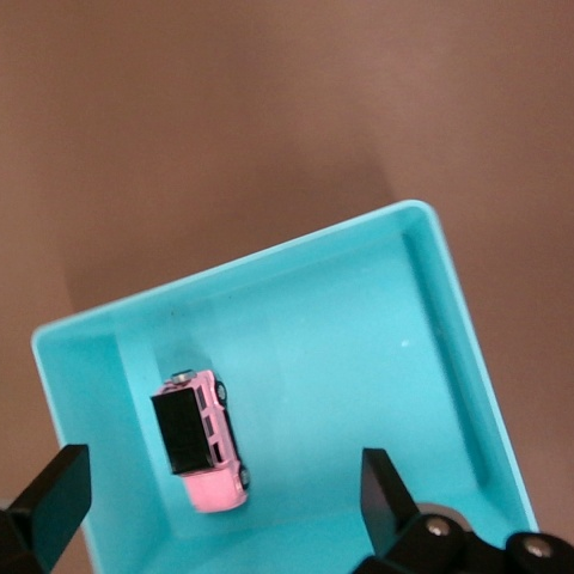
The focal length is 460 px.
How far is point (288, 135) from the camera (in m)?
0.407
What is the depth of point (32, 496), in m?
0.117
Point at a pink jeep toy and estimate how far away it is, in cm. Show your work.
Location: (189, 403)
Edge pixels: (182, 371), (220, 511)
Apparent size = √((220 − 182)² + (511 − 371)²) = 145 px
Physical size ≈ 12.7 cm
Depth = focal length × physical size / apparent size = 460 × 12.7 / 145 = 40.3 cm
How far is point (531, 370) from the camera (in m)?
0.361
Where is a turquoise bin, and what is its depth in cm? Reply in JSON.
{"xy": [335, 334], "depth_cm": 40.1}
